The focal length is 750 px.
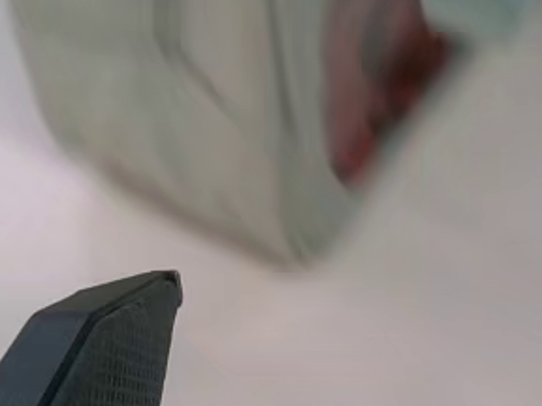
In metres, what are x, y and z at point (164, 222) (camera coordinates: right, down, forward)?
(-0.034, 0.007, 0.252)

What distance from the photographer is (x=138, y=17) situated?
0.188 m

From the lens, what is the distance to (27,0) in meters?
0.205

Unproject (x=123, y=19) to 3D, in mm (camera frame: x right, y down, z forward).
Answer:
(-36, -45, 191)

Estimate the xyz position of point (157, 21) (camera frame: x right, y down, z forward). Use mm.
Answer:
(-27, -43, 185)

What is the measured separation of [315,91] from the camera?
7.57 inches

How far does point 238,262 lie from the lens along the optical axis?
240 mm

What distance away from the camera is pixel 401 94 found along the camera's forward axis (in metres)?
0.270

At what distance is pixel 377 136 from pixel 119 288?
7.09 inches

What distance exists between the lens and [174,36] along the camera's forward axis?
0.186 m

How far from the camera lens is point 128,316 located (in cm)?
8.5

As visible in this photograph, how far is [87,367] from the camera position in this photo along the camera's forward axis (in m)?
0.073

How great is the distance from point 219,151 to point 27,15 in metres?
0.063

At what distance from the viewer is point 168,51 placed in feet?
0.625
